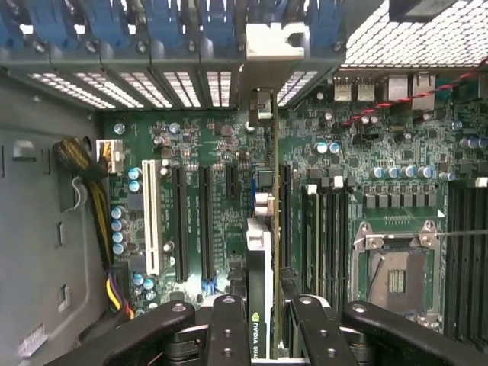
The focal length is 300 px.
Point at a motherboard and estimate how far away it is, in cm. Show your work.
Pixel: (367, 183)
Opposite edges: (110, 192), (451, 211)
Size in the image = √((451 - 110)² + (211 - 192)²) = 342 px
Real size ≈ 28.0 cm
Distance = focal length · real size / size in the image = 300 · 28.0 / 342 = 24.6 cm
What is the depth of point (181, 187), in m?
0.231
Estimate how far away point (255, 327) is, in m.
0.136
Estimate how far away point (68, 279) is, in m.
0.185
